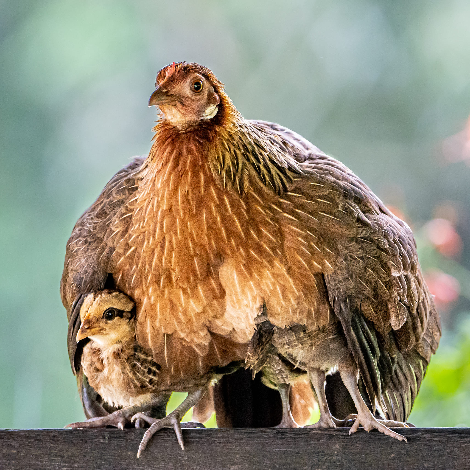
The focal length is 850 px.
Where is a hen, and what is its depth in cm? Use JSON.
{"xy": [253, 246], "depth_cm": 56.3}
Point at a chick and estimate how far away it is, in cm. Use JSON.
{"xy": [119, 361], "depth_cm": 59.1}
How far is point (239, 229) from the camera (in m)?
0.561
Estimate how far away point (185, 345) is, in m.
0.592
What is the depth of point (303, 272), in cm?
56.7
